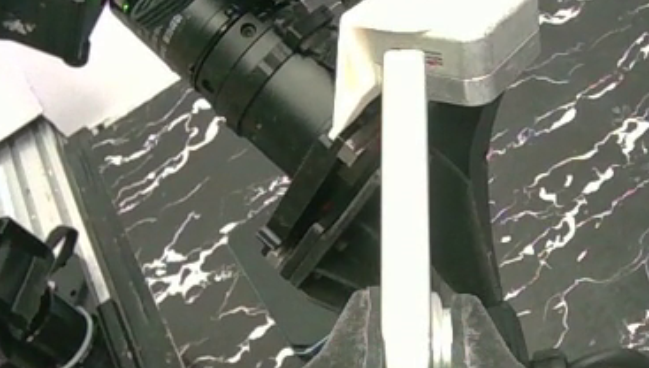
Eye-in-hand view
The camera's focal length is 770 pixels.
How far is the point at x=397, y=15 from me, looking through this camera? 22.3cm
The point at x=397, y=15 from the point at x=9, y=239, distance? 43.2cm
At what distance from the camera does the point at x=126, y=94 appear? 88.6cm
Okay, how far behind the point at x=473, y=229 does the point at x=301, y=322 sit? 27.2cm
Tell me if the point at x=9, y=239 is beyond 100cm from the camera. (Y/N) N
